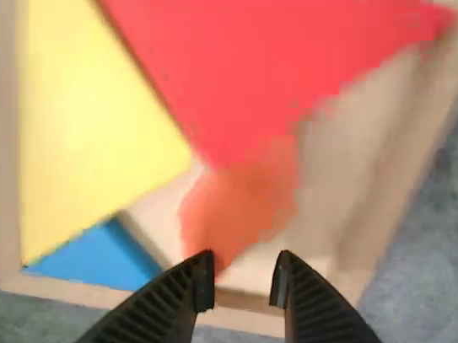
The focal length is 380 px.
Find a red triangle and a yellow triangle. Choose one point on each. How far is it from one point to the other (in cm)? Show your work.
Red triangle: pixel (239, 67), depth ≈ 9.2 cm
Yellow triangle: pixel (100, 142), depth ≈ 10.6 cm
Gap in the image plane ≈ 4.2 cm
Depth gap = 10.6 - 9.2 = 1.4 cm
Total distance = √(gap in the image plane² + depth gap²) = √(4.2² + 1.4²) = 4.4 cm
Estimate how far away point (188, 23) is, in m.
0.088
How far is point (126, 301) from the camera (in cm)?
9.8
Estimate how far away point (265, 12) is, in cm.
8.7
